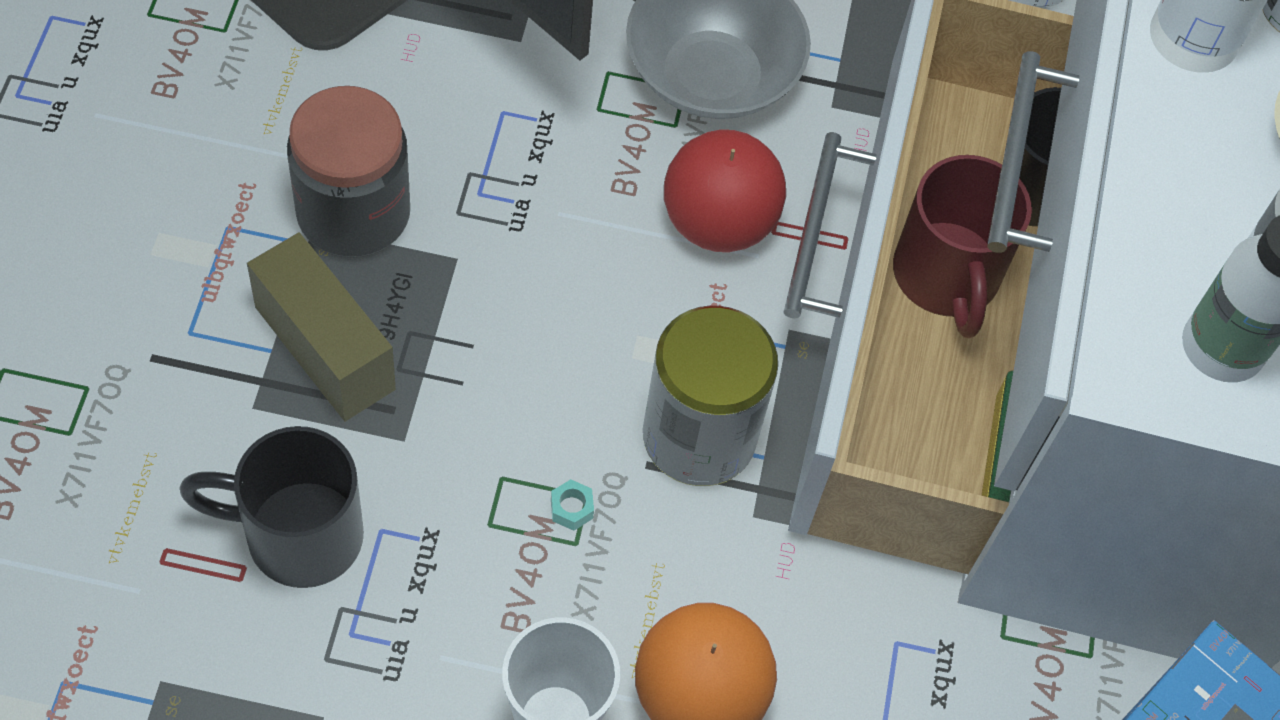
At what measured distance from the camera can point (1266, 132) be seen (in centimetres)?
109.8

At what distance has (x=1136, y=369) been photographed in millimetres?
1020

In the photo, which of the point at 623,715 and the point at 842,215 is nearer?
the point at 623,715

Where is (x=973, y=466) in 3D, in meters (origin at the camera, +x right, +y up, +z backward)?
(0.214, -0.068, -1.267)

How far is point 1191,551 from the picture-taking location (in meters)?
1.102

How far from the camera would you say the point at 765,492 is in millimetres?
1262

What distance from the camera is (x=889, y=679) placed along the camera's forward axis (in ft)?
3.964

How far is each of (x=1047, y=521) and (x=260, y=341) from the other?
1.695ft

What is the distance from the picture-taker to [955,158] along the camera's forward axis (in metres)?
1.280

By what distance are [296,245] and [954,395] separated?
435 mm

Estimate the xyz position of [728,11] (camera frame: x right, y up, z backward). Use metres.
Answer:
(0.064, 0.251, -1.424)

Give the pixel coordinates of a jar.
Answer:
[349, 171]

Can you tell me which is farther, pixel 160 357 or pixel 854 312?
pixel 160 357

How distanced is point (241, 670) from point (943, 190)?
54.6cm

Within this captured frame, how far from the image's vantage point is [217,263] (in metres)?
1.311

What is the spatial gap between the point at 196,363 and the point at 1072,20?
623 millimetres

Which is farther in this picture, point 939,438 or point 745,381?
point 939,438

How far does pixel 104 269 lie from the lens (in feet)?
4.273

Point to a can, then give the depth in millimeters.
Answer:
(708, 394), 1168 millimeters
